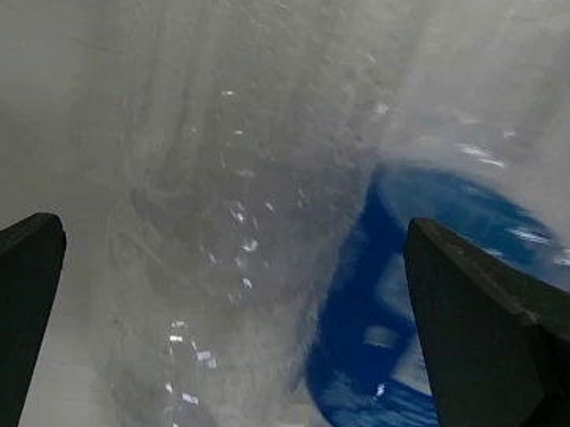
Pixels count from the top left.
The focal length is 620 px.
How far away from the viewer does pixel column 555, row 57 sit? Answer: Around 186 millimetres.
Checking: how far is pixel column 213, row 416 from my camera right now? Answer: About 235 millimetres.
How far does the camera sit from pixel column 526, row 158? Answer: 205 millimetres or so.
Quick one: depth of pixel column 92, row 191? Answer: Looks like 182 millimetres.
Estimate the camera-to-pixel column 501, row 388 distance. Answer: Pixel column 501, row 388 sits about 96 millimetres away.
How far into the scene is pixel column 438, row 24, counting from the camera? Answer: I'd estimate 172 millimetres.
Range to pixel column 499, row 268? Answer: It's about 110 millimetres away.
